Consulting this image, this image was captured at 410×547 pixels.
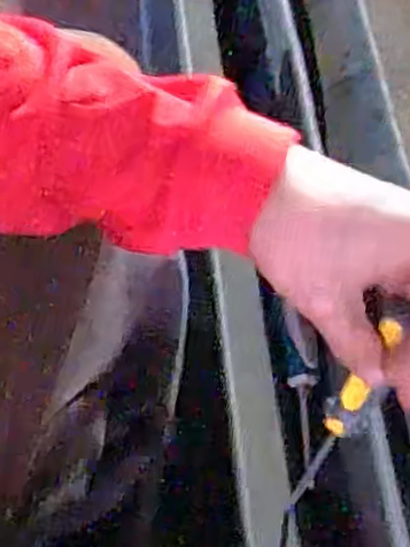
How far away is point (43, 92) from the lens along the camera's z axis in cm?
31.8

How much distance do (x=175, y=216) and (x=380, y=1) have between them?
0.99 metres

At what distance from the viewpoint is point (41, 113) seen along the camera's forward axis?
316 millimetres

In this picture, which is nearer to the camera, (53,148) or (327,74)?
(53,148)

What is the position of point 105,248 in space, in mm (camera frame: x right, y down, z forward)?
(-55, -13, 419)

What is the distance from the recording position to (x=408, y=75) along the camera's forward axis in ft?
3.63

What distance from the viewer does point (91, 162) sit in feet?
1.07

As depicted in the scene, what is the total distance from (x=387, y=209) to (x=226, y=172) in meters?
0.07

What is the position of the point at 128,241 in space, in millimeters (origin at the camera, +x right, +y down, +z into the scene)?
(-36, -14, 356)

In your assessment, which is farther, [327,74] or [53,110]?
[327,74]

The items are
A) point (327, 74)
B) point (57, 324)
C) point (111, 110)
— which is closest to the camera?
point (111, 110)

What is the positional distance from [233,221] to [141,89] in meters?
0.07

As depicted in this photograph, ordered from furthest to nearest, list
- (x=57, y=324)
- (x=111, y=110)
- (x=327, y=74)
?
(x=327, y=74) → (x=57, y=324) → (x=111, y=110)

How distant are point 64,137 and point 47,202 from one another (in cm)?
3.5

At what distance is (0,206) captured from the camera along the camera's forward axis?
343 mm

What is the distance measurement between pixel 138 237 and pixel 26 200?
0.05 meters

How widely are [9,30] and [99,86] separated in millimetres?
45

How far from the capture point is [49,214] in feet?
1.14

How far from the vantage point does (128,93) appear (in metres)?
0.32

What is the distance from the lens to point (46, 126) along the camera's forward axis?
31.7 cm

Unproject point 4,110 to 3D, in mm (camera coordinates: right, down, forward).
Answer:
(-81, -65, 313)

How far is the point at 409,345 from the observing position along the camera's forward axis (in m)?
0.33

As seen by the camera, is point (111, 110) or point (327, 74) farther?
point (327, 74)
